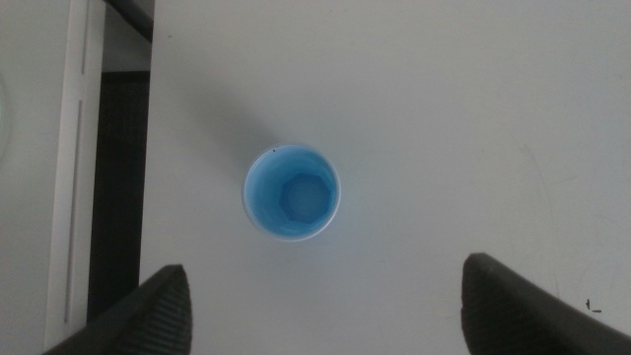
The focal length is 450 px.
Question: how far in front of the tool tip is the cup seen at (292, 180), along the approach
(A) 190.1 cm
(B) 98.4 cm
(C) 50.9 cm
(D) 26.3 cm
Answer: (D)

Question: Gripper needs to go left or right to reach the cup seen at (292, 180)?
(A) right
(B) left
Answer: (B)

